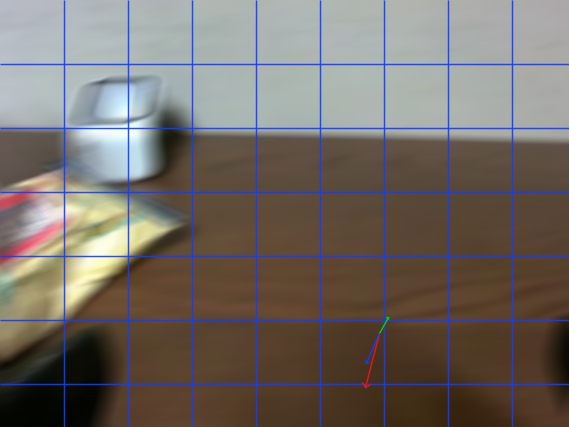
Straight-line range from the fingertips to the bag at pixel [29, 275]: 28 cm.
